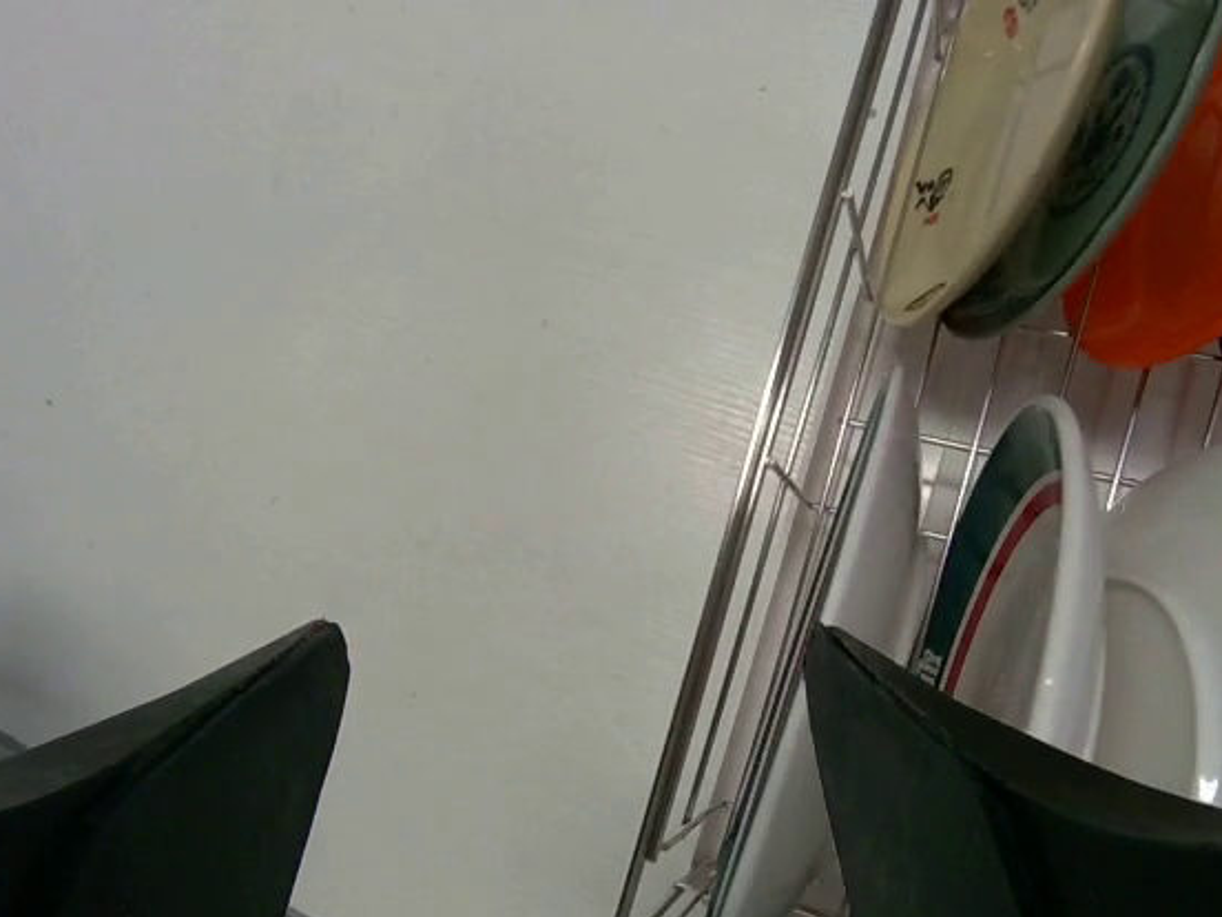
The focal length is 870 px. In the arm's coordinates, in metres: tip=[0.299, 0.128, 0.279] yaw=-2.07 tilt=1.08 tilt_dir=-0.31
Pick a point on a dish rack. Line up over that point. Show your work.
Dish rack: pixel (1145, 419)
Spot straight below the gripper: (792, 671)
Offset right in the picture ≈ 0.148 m
Offset up in the picture ≈ 0.100 m
Picture right, in the arm's axes = (cos(yaw), sin(yaw)) = (cos(-2.07), sin(-2.07)) = (-0.479, -0.878)
Picture up, in the arm's axes = (-sin(yaw), cos(yaw)) = (0.878, -0.479)
Move = offset right × picture right + offset up × picture up = 0.148 × (-0.479, -0.878) + 0.100 × (0.878, -0.479) = (0.017, -0.178) m
Goal = tip + move = (0.299, 0.128) + (0.017, -0.178) = (0.316, -0.050) m
Distance to move = √(0.017² + (-0.178)²) = 0.179 m
Lined up before moving (within 0.02 m)? 0.179 ≥ 0.02, so no
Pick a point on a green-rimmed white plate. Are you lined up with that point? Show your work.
Green-rimmed white plate: pixel (1006, 610)
Spot straight below the gripper: (792, 671)
Offset right in the picture ≈ 0.084 m
Offset up in the picture ≈ 0.019 m
Picture right, in the arm's axes = (cos(yaw), sin(yaw)) = (cos(-2.07), sin(-2.07)) = (-0.479, -0.878)
Picture up, in the arm's axes = (-sin(yaw), cos(yaw)) = (0.878, -0.479)
Move = offset right × picture right + offset up × picture up = 0.084 × (-0.479, -0.878) + 0.019 × (0.878, -0.479) = (-0.024, -0.083) m
Goal = tip + move = (0.299, 0.128) + (-0.024, -0.083) = (0.275, 0.045) m
Distance to move = √((-0.024)² + (-0.083)²) = 0.086 m
Lined up (within 0.02 m)? 0.086 ≥ 0.02, so no
